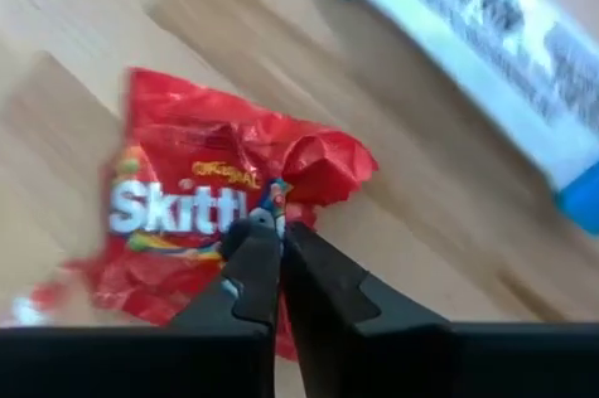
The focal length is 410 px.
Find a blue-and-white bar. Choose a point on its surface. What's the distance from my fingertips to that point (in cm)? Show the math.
Where the fingertips would meet: at (287, 243), depth: about 10.9 cm
Blue-and-white bar: at (503, 43), depth: about 9.7 cm
Forward = object depth - fingertip depth = 9.7 - 10.9 = -1.2 cm
Right of the fingertips: about 5.0 cm
Down from the fingertips: about -4.9 cm
Distance = sqrt(forward^2 + right^2 + down^2) = sqrt((-1.2)^2 + 5.0^2 + (-4.9)^2) = 7.1 cm
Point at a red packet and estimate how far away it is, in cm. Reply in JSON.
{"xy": [213, 202], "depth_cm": 11.1}
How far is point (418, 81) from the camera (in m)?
0.110
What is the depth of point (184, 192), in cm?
11.3
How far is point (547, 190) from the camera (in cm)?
10.2
